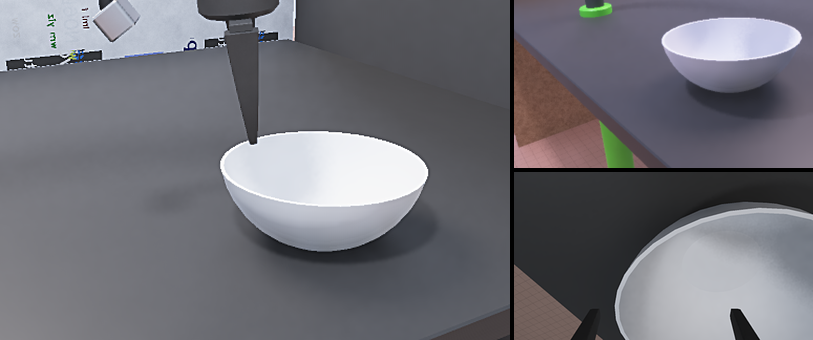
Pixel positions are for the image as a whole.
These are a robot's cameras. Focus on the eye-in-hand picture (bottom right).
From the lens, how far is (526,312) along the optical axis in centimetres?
147.8

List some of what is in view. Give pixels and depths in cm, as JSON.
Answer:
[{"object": "bowl", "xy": [723, 276], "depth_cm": 26.4}]

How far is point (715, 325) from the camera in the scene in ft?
0.924

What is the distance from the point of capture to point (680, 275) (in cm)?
26.2

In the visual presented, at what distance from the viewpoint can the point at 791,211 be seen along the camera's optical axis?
14.7 cm

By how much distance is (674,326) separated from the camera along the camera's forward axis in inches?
10.62

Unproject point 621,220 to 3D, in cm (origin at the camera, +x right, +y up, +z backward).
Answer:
(-3.7, 3.1, -22.9)

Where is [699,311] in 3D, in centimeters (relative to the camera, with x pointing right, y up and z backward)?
(3.9, -6.0, -28.2)

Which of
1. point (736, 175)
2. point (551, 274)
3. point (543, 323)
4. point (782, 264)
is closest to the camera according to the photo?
point (736, 175)

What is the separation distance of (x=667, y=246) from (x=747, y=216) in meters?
0.070

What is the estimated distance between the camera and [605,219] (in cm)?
22.8

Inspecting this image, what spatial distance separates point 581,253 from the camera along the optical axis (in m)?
0.250

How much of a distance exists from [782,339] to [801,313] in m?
0.033

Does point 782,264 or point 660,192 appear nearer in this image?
point 660,192

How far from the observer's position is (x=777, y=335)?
0.854ft

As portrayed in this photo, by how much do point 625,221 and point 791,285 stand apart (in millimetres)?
168

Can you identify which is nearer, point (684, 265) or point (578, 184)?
point (578, 184)

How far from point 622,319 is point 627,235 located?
0.248 ft
